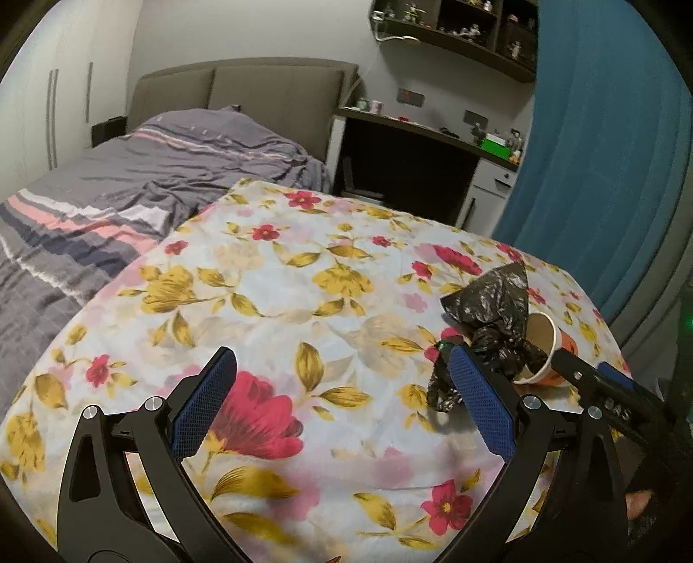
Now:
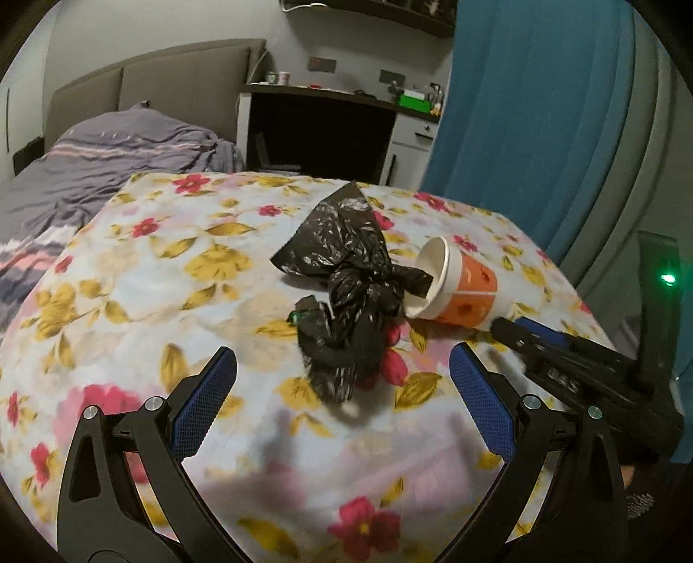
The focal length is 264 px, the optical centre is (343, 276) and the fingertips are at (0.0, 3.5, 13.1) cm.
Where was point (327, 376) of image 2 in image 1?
[440, 392]
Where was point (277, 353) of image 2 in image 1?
[397, 364]
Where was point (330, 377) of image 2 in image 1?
[441, 393]
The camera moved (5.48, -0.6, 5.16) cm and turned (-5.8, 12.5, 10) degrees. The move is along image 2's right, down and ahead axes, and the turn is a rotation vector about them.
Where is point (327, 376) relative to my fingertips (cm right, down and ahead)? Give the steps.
In image 1: (440, 392)
Lens distortion: too large to triangulate
Estimated depth ≈ 13.6 cm
Right of the camera ≈ -0.9 cm
Down from the camera ≈ 5.5 cm
From the fingertips = (right, down, depth) - fingertips = (-0.9, 5.5, 13.6) - (0.0, 3.5, 13.1) = (-0.9, 2.0, 0.5) cm
If I closed now, would that point be between the fingertips? no
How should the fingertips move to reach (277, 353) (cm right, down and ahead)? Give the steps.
In image 1: (397, 364)
Lens distortion: too large to triangulate
Estimated depth ≈ 17.4 cm
Right of the camera ≈ -4.6 cm
Down from the camera ≈ 5.4 cm
From the fingertips = (right, down, depth) - fingertips = (-4.6, 5.4, 17.4) - (0.0, 3.5, 13.1) = (-4.6, 1.9, 4.3) cm
If I closed now, would that point be between the fingertips? no
